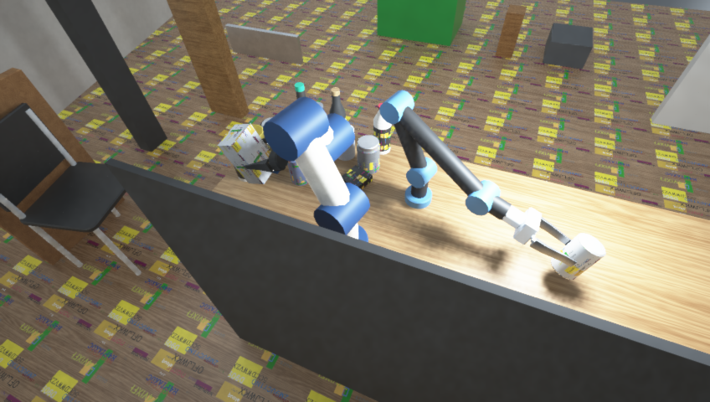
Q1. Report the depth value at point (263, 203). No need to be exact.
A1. 1.23 m

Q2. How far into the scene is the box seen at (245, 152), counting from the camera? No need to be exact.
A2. 1.02 m

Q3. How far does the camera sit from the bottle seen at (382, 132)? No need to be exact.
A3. 1.29 m

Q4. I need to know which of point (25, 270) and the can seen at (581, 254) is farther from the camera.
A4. point (25, 270)

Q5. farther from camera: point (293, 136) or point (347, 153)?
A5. point (347, 153)

